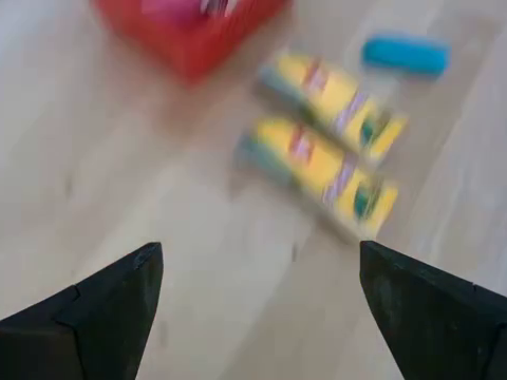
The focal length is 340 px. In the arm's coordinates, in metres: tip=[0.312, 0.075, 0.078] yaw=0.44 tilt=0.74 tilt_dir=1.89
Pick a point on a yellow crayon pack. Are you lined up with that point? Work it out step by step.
Yellow crayon pack: pixel (314, 84)
Where the gripper would land, going straight down: (229, 286)
Gap right in the image: about 0.050 m
Gap up in the image: about 0.117 m
Image right, in the arm's axes = (cos(yaw), sin(yaw)) = (cos(0.44), sin(0.44)) = (0.905, 0.426)
Image up, in the arm's axes = (-sin(yaw), cos(yaw)) = (-0.426, 0.905)
Move = gap right * image right + gap up * image up = 0.050 * (0.905, 0.426) + 0.117 * (-0.426, 0.905) = (-0.005, 0.127) m
Goal = tip + move = (0.312, 0.075) + (-0.005, 0.127) = (0.307, 0.202) m
Distance to move = sqrt((-0.005)^2 + 0.127^2) = 0.127 m
Lined up (within 0.02 m)? 0.127 >= 0.02, so no
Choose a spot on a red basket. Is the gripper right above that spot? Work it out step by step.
Red basket: pixel (194, 49)
Where the gripper would land, going straight down: (229, 286)
Gap right in the image: about -0.023 m
Gap up in the image: about 0.122 m
Image right, in the arm's axes = (cos(yaw), sin(yaw)) = (cos(0.44), sin(0.44)) = (0.905, 0.426)
Image up, in the arm's axes = (-sin(yaw), cos(yaw)) = (-0.426, 0.905)
Move = gap right * image right + gap up * image up = -0.023 * (0.905, 0.426) + 0.122 * (-0.426, 0.905) = (-0.073, 0.101) m
Goal = tip + move = (0.312, 0.075) + (-0.073, 0.101) = (0.239, 0.176) m
Distance to move = sqrt((-0.073)^2 + 0.101^2) = 0.125 m
Lined up (within 0.02 m)? 0.125 >= 0.02, so no
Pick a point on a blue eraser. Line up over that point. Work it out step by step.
Blue eraser: pixel (415, 56)
Where the gripper would land, going straight down: (229, 286)
Gap right in the image: about 0.130 m
Gap up in the image: about 0.154 m
Image right, in the arm's axes = (cos(yaw), sin(yaw)) = (cos(0.44), sin(0.44)) = (0.905, 0.426)
Image up, in the arm's axes = (-sin(yaw), cos(yaw)) = (-0.426, 0.905)
Move = gap right * image right + gap up * image up = 0.130 * (0.905, 0.426) + 0.154 * (-0.426, 0.905) = (0.052, 0.195) m
Goal = tip + move = (0.312, 0.075) + (0.052, 0.195) = (0.364, 0.270) m
Distance to move = sqrt(0.052^2 + 0.195^2) = 0.202 m
Lined up to begin with (within 0.02 m)? 0.202 >= 0.02, so no
